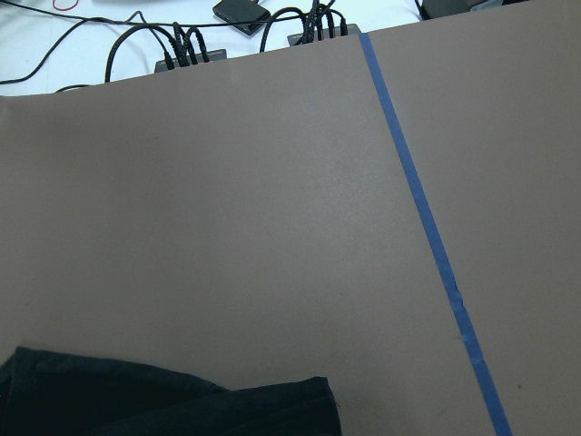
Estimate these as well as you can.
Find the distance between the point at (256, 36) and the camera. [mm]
580 mm

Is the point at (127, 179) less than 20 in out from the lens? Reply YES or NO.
YES

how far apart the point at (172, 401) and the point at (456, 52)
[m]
0.40 m

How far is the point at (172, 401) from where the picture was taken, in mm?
293 mm

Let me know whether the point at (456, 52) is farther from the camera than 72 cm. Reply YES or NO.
NO

